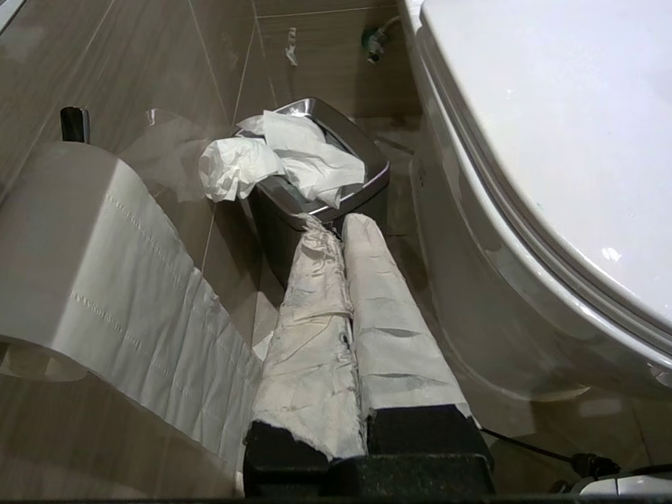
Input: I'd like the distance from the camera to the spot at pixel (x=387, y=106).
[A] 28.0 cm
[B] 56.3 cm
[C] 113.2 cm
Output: C
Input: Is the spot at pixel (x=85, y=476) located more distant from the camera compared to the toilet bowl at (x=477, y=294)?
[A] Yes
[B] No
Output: B
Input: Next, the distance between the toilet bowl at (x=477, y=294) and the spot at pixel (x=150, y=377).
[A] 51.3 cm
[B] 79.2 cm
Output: A
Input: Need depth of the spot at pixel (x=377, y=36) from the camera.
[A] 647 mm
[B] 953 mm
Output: B
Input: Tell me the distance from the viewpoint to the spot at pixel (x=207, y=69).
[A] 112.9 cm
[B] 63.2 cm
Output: B
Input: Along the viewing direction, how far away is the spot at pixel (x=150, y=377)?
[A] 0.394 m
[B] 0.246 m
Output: B
